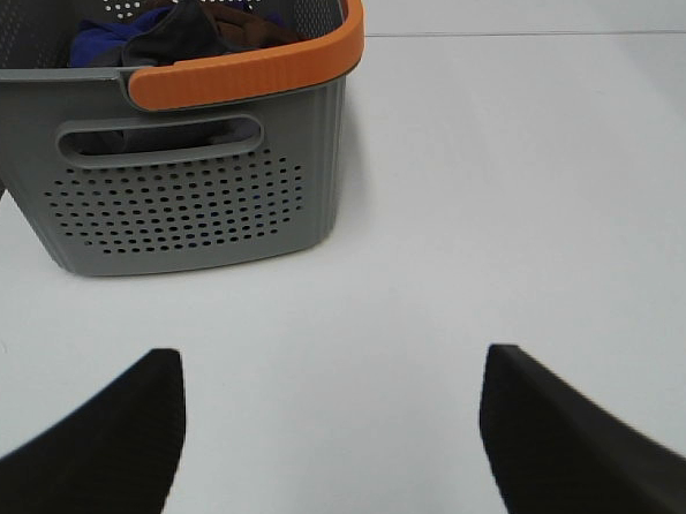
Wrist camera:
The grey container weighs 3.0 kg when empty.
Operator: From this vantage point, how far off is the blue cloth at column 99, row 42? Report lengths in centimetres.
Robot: Approximately 52.6 cm.
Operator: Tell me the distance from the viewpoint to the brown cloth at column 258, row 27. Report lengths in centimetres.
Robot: Approximately 54.6 cm.
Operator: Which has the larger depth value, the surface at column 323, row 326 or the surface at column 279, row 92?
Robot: The surface at column 323, row 326.
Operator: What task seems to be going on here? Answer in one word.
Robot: Laundry
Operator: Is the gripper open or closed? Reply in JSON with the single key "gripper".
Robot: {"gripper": "open"}
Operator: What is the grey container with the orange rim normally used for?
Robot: It is normally used for holding and carrying things such as clothes.
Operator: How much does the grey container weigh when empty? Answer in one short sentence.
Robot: The grey container weighs 3.0 kg when empty.
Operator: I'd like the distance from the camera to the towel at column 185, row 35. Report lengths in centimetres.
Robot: Approximately 50.9 cm.
